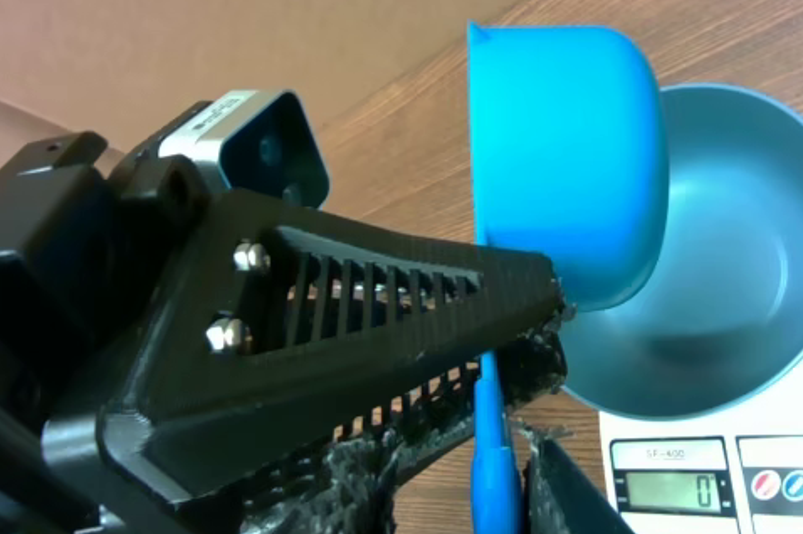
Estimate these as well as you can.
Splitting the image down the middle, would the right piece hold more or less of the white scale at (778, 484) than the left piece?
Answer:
more
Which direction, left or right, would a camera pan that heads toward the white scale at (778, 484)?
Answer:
right
